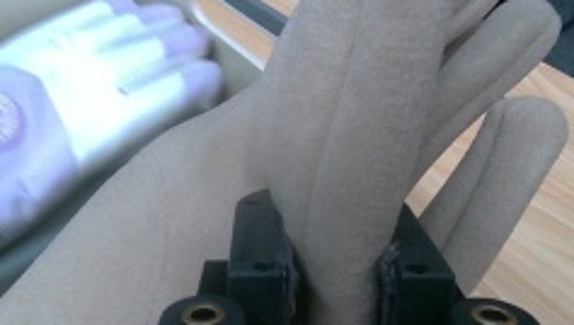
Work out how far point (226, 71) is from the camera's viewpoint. 310 mm
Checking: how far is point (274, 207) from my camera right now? 97 mm
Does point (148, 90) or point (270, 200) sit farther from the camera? point (148, 90)
